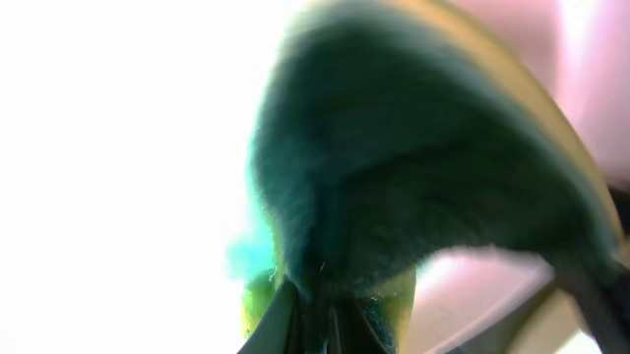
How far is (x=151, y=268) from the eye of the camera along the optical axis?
0.313ft

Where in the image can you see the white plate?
(117,147)

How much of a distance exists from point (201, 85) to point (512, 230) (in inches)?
4.19

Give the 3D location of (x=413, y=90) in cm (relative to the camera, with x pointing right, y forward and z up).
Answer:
(2.7, 9.0, 2.4)

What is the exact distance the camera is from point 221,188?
89 millimetres

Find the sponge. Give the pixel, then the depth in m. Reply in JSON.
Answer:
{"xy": [413, 177], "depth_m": 0.099}

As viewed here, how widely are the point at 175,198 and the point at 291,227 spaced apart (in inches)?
1.30

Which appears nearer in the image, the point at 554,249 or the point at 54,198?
the point at 54,198

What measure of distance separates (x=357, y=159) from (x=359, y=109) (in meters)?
0.01

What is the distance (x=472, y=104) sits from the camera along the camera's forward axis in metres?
0.09

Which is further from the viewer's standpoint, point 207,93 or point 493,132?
point 493,132

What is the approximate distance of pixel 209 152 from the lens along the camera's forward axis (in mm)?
83

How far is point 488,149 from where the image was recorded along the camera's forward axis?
0.10 meters

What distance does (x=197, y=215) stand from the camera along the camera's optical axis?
92 millimetres

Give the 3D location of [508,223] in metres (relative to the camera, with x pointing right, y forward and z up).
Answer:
(0.065, 0.107, -0.015)

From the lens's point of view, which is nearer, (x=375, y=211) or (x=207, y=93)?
(x=207, y=93)

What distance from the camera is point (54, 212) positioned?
7.7 cm

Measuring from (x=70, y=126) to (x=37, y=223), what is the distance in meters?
0.03

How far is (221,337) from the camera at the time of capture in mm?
120
